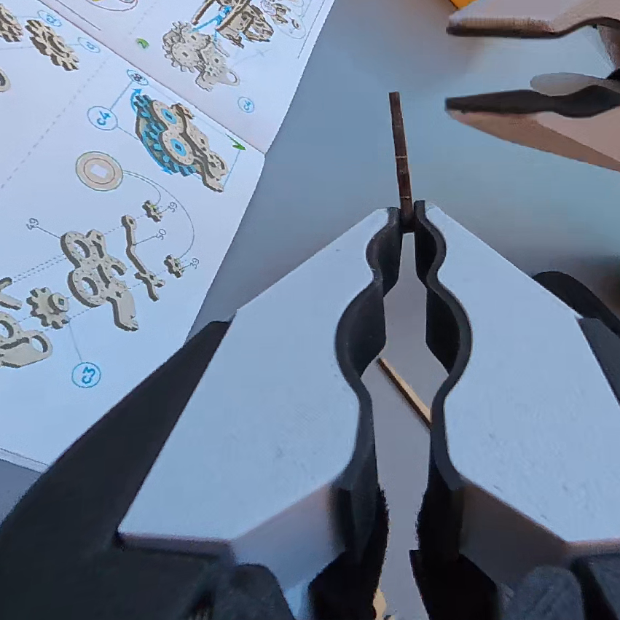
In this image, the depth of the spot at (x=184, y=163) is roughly 23.7 centimeters.
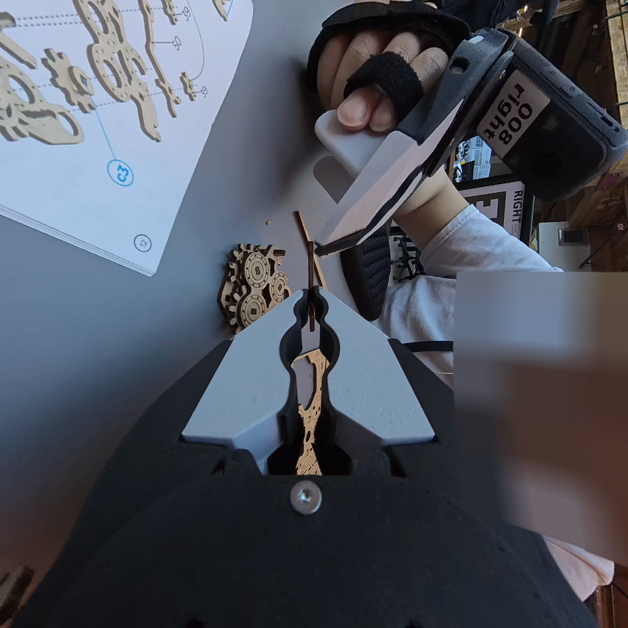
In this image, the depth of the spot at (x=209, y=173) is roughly 12.3 centimeters.
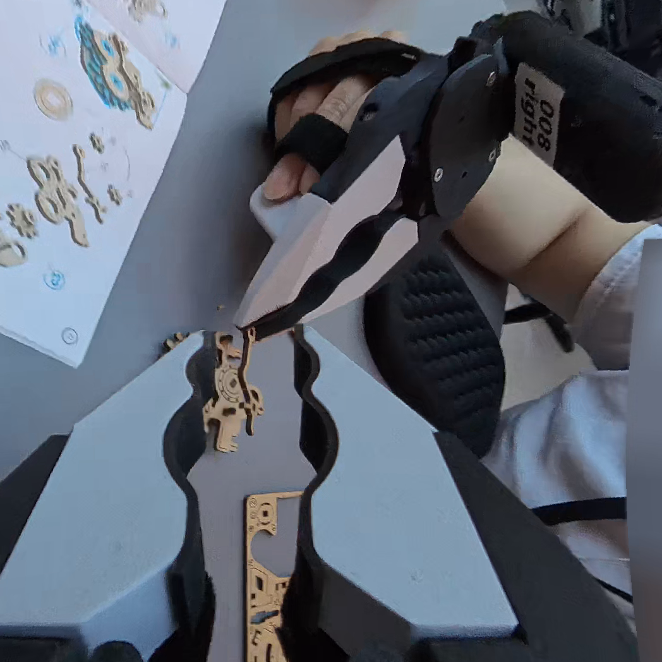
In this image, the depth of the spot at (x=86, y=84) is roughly 21.1 centimeters.
